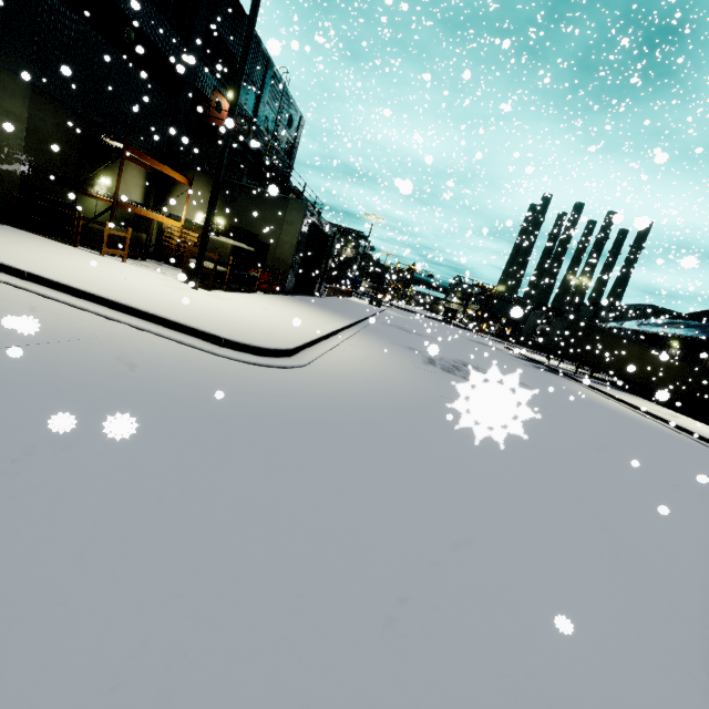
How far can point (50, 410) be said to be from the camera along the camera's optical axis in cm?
324

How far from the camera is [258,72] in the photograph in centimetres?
2458

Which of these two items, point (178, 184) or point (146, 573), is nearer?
point (146, 573)

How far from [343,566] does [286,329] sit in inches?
293

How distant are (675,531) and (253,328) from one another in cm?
815

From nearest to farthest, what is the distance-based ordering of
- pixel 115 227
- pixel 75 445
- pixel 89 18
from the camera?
pixel 75 445 → pixel 89 18 → pixel 115 227

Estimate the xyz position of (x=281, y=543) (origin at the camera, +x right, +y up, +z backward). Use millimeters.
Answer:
(-524, -1363, -2559)

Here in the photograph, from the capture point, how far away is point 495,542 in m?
3.36

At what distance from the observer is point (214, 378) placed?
5242mm

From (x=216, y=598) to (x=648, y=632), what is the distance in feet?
10.9

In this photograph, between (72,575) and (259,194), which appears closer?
(72,575)

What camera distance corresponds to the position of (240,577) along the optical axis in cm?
220

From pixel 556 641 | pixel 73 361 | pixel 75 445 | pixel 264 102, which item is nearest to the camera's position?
pixel 556 641

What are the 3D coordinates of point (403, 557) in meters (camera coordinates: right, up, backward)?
(0.39, -1.60, -2.79)

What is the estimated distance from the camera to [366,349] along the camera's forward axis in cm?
1182

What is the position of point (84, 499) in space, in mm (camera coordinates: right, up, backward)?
(-1827, -979, -2400)

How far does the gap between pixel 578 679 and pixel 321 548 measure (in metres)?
1.79

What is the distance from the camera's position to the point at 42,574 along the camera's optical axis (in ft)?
6.09

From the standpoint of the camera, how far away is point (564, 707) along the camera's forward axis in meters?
2.01

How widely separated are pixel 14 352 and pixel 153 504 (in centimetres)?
244

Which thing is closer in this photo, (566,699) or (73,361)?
(566,699)

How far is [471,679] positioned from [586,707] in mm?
711

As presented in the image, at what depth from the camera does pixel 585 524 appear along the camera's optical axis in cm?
428
